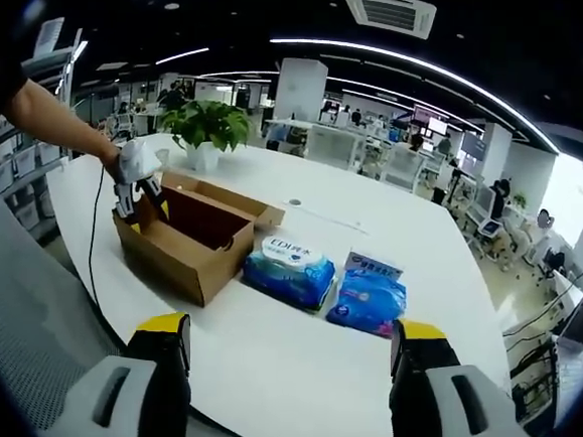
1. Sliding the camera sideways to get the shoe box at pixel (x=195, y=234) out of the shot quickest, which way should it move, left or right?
Right
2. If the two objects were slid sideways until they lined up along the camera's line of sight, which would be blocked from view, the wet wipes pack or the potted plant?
The potted plant
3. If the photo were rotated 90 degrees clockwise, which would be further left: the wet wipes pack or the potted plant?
The wet wipes pack
